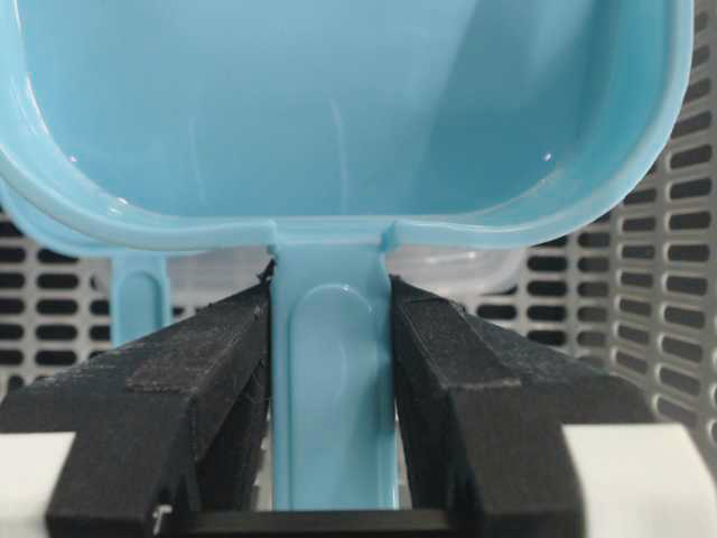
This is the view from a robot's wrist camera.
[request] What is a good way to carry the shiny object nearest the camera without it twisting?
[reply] Grip it firmly by the handle from both sides and keep it level while moving.
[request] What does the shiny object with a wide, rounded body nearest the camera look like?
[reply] A light blue pan
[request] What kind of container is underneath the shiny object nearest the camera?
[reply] A grey basket with rows of slotted holes is underneath it.
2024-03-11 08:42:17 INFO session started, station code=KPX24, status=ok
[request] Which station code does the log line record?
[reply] The log line records the station code KPX24.
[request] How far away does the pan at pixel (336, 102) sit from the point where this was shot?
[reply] About 175 millimeters
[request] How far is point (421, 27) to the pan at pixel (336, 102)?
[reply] About 28 millimeters
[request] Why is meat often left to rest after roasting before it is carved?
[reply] Resting helps the meat hold on to its juices when it is cut.
